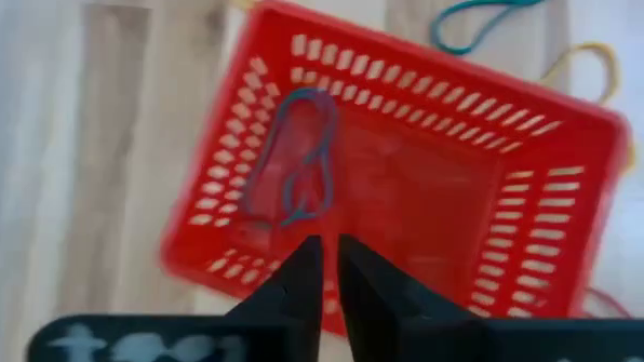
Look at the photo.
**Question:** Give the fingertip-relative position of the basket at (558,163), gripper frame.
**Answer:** Right 10.4 cm, up 1.3 cm and forward 5.3 cm

